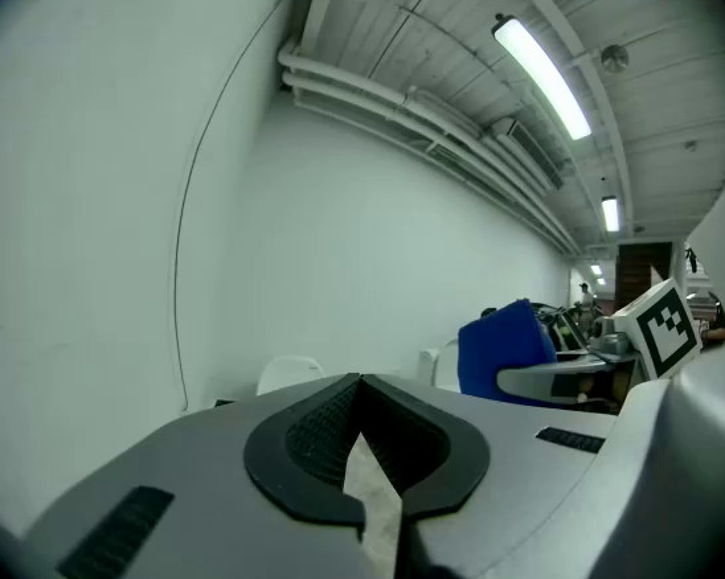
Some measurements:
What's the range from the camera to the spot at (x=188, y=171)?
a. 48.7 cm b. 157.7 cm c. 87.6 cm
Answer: a. 48.7 cm
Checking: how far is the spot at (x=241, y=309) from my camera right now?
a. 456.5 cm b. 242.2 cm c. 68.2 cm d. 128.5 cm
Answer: d. 128.5 cm
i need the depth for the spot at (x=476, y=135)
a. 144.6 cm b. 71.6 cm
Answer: a. 144.6 cm
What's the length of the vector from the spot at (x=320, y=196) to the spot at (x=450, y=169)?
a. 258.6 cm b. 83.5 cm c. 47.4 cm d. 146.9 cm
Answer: d. 146.9 cm
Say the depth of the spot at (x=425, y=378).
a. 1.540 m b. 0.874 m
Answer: a. 1.540 m
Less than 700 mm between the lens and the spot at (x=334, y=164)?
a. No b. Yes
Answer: a. No
